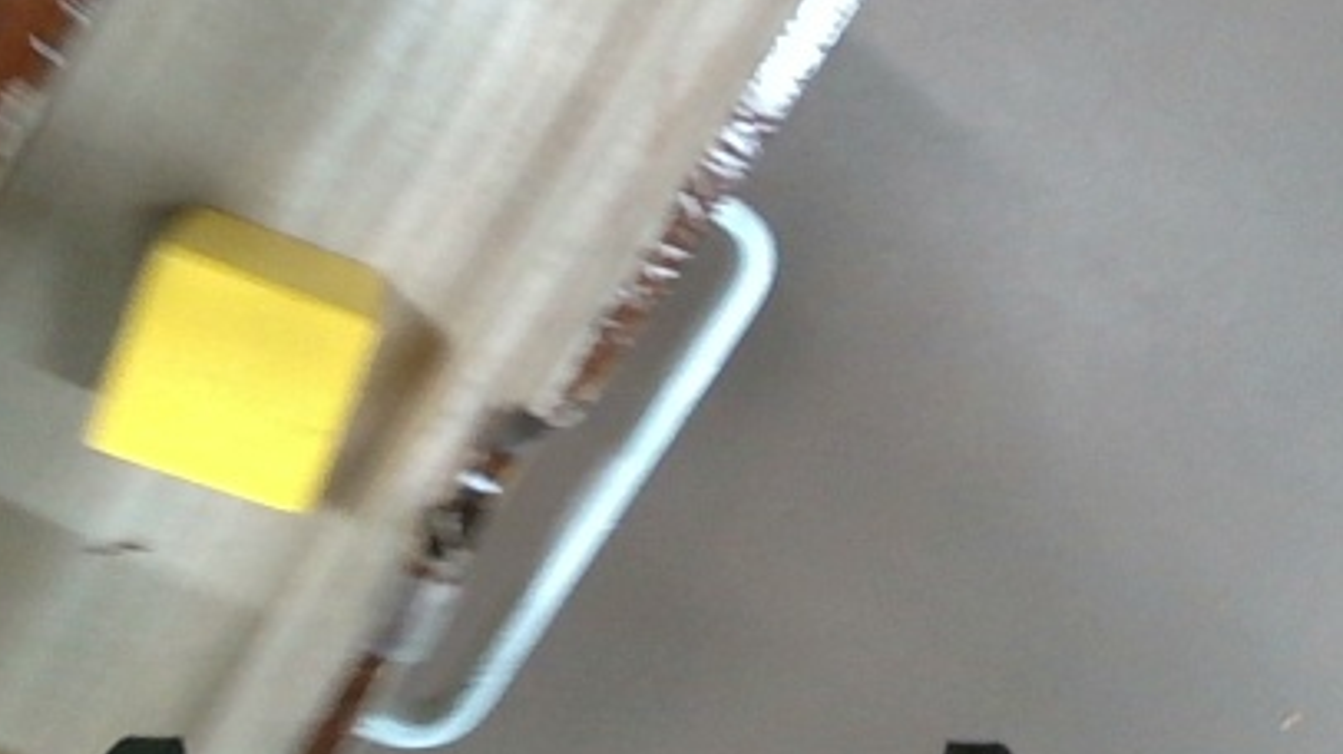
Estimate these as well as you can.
The camera is staying still. Which way should the block near column 239, row 362 move so it's centred from side to side in the photo?
[1] right [2] left
1
To put the block near column 239, row 362 where the handle is, should it go right or left in the photo?
[1] left [2] right
2
The block near column 239, row 362 stays where it is. Does the handle need to move up or down in the image to get there?
[1] down [2] up
2
Would you say the block near column 239, row 362 is narrower than 110 millimeters?
[1] Yes [2] No
1
